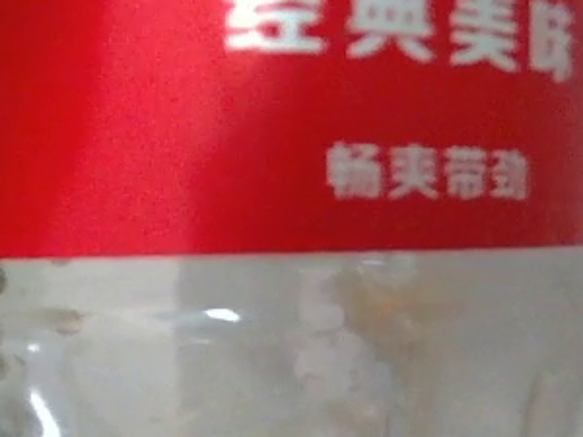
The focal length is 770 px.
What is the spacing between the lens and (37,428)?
0.193 ft

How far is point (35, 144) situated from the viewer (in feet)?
0.188

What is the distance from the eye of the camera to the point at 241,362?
0.180ft

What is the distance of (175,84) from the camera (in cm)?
5.5

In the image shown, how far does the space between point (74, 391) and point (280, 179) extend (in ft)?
0.074

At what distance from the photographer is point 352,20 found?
5.6cm

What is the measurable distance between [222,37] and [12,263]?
0.024 m

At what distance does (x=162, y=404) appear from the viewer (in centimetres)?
5.5

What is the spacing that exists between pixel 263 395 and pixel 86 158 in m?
0.022

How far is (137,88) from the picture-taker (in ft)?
0.181

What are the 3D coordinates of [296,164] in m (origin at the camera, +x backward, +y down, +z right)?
(-0.055, -0.004, 0.000)

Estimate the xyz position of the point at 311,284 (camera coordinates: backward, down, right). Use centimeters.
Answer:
(-5.6, 0.5, 0.1)

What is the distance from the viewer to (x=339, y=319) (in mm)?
56

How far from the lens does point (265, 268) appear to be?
55 mm

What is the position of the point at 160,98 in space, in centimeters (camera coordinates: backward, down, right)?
(-5.5, -0.8, -0.9)
